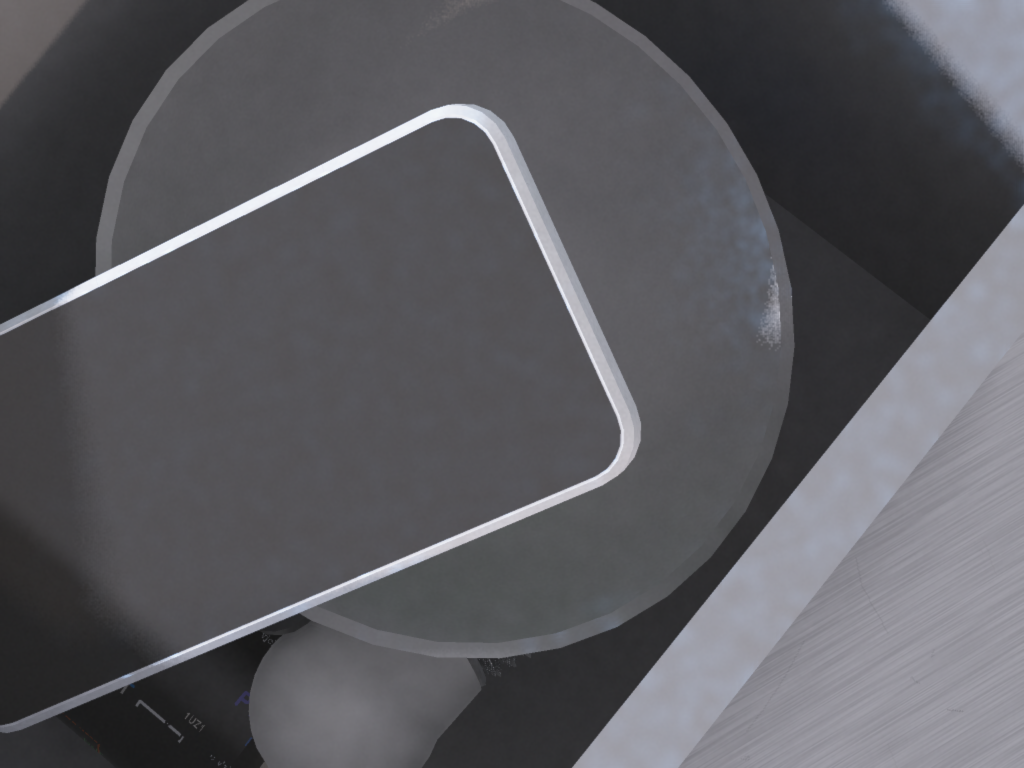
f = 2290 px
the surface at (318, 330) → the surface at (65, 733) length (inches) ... 8.9
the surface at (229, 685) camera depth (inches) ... 21.0
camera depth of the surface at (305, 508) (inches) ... 16.5
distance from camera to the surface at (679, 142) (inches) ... 19.6
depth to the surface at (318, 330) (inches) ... 16.2
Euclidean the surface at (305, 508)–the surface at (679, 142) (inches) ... 5.2
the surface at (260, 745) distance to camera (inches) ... 19.9
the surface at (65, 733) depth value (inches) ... 23.5
